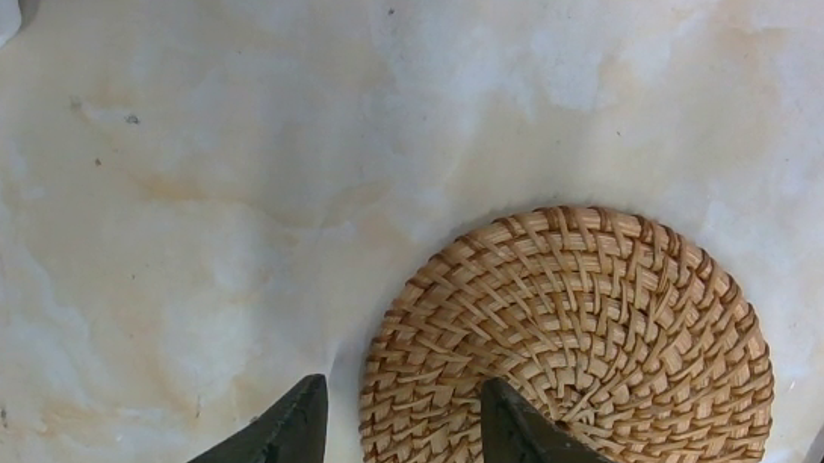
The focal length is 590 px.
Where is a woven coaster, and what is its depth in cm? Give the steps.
Location: (588, 348)
Edge pixels: (360, 439), (757, 321)
Size in pixels = √((757 − 360)² + (439 − 321)²) = 414 px
Actual size ≈ 10.6 cm
Distance from the camera = focal length × actual size ÷ size in pixels = 590 × 10.6 ÷ 414 = 15.1 cm
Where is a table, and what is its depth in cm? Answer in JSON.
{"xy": [183, 212], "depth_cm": 14.9}
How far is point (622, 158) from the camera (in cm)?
14.2
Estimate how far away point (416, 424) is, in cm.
15.5
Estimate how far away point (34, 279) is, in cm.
15.5
